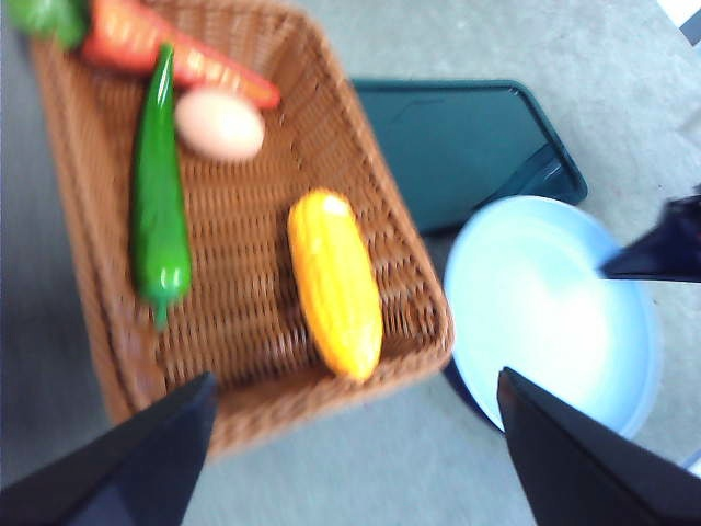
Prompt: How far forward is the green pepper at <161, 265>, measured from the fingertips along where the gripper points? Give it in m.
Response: About 0.150 meters, forward only.

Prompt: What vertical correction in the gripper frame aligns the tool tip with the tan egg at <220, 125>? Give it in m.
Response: Go 0.041 meters up.

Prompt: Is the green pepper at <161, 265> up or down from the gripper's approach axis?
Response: Shift down.

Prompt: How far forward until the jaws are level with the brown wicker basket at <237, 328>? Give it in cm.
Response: That'd be 17.1 centimeters.

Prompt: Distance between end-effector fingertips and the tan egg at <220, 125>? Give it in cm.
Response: About 25.5 centimeters from the tan egg at <220, 125>.

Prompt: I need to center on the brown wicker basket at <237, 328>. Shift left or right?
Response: The brown wicker basket at <237, 328>? left.

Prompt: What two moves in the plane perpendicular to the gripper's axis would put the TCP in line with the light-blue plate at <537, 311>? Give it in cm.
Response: Shift 15.4 centimeters right and 12.0 centimeters down.

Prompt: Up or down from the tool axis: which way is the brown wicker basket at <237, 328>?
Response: It's down in the gripper's frame.

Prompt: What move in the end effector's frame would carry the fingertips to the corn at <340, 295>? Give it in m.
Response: Move 0.011 meters left, 0.041 meters down and 0.145 meters forward.

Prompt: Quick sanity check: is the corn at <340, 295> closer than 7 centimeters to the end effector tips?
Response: nope

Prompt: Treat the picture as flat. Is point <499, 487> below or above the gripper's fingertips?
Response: In the picture, point <499, 487> is below the gripper's fingertips.

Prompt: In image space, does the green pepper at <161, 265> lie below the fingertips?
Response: Nope.

